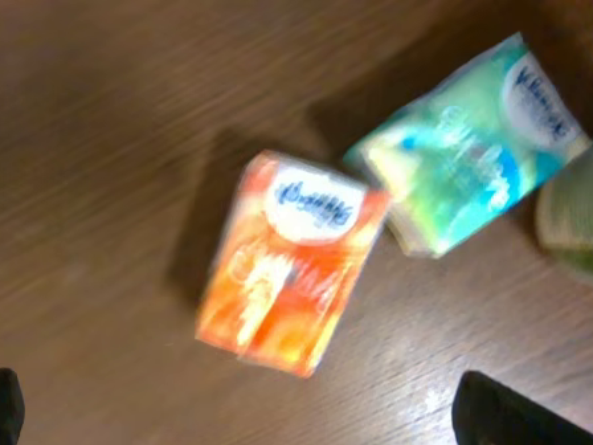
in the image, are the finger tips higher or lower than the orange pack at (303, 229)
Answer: In the image, the finger tips appear lower than the orange pack at (303, 229).
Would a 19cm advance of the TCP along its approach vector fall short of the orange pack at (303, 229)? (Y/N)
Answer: N.
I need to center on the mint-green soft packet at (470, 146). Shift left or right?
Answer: Going by the photo, right.
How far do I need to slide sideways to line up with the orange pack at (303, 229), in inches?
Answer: 1.0in to the right.
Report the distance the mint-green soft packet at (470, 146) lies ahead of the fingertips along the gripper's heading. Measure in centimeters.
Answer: Around 8.5cm forward.
